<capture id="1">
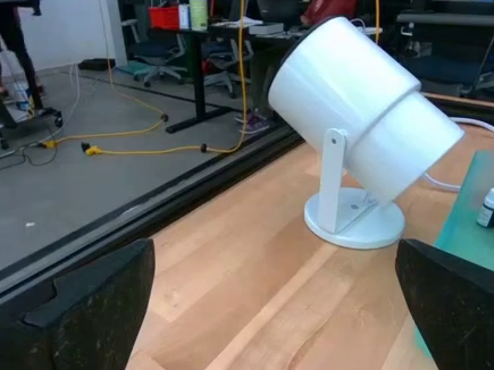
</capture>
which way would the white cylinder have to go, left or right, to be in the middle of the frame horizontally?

Left.

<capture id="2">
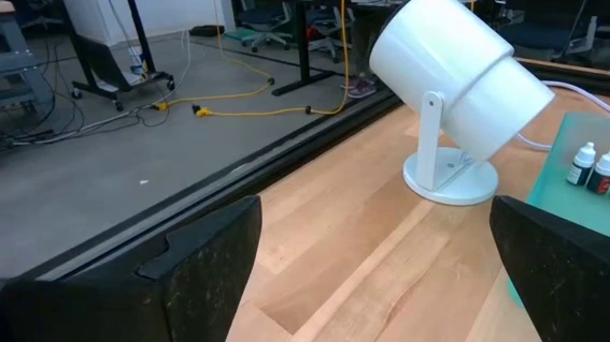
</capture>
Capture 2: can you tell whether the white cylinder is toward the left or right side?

Right.

